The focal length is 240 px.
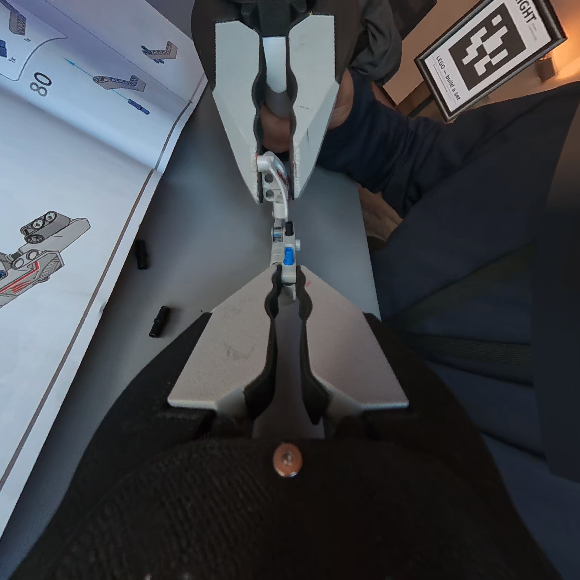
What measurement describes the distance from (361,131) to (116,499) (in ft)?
1.157

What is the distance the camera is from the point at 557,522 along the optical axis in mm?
159

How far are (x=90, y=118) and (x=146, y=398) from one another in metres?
0.156

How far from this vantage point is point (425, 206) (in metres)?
0.298

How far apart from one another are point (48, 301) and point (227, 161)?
0.532 ft

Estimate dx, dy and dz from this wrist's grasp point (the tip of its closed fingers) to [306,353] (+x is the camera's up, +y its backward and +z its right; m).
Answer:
(-0.036, 0.074, 0.005)

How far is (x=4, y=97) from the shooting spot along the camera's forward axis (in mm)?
108

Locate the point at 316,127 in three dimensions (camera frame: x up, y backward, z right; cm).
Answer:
(8.5, -12.7, 1.4)

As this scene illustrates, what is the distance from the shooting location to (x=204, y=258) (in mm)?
157

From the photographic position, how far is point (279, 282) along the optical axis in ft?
0.402

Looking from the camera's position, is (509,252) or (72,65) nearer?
(72,65)

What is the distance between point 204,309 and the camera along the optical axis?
14.4cm

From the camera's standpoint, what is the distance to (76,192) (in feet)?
0.362

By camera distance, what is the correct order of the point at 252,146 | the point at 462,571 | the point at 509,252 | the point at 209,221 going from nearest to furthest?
the point at 462,571 → the point at 252,146 → the point at 209,221 → the point at 509,252

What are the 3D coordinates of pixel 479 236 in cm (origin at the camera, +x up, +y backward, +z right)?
(5.2, -23.9, 18.6)

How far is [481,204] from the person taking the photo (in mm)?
243

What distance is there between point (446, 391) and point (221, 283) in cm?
13.0

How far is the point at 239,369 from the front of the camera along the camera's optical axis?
0.073m

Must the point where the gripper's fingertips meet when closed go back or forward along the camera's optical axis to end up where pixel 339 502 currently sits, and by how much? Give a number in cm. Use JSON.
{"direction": "back", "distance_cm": 10.8}

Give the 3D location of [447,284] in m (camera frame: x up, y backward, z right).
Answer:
(0.006, -0.247, 0.160)

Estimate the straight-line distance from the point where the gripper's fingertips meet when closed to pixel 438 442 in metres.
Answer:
0.114

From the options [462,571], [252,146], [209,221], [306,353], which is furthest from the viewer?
[209,221]

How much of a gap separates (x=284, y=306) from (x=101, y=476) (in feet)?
0.463

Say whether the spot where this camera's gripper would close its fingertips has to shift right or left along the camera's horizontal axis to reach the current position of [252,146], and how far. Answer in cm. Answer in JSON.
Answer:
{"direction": "left", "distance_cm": 1.9}

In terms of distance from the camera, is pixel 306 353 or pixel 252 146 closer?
pixel 306 353

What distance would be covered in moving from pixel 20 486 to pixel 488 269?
311mm

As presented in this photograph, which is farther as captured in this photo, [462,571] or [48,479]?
[48,479]
